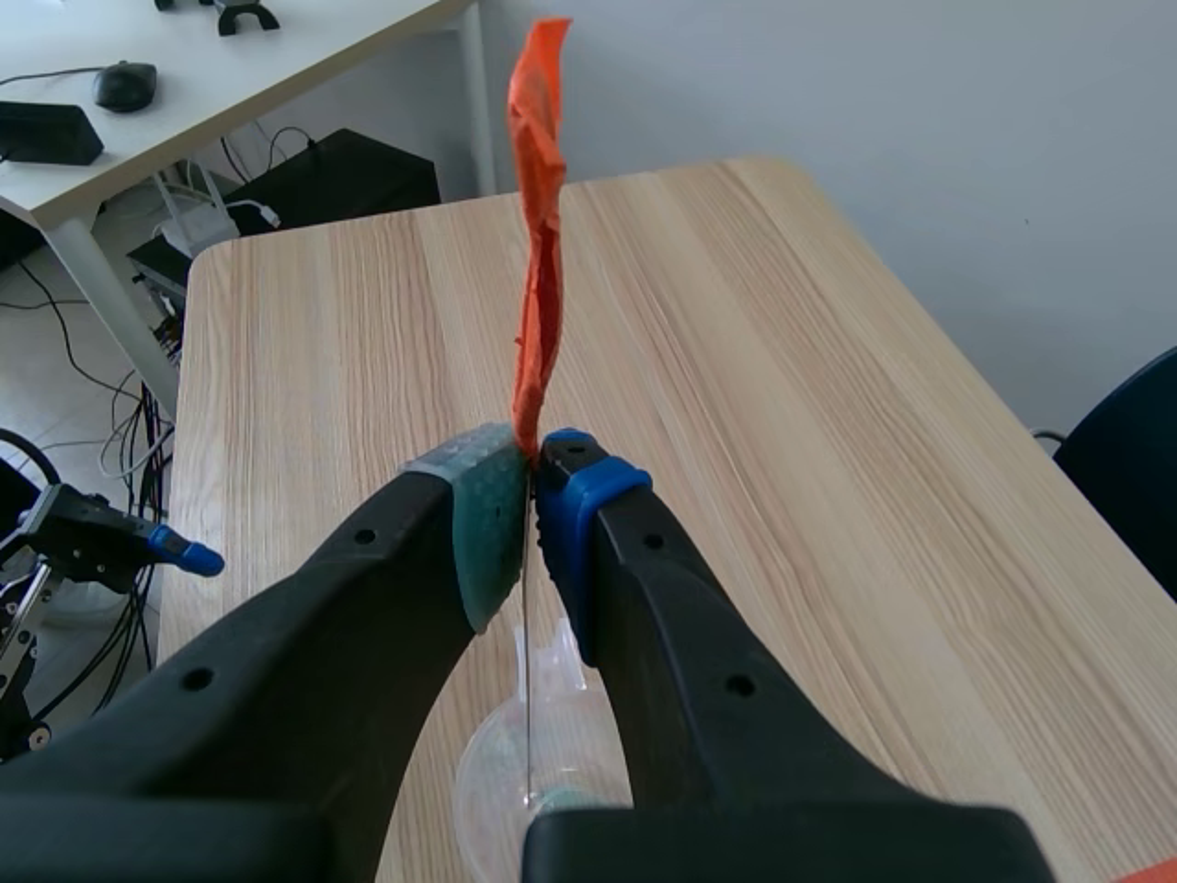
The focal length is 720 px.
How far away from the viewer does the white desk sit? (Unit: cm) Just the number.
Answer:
86.8
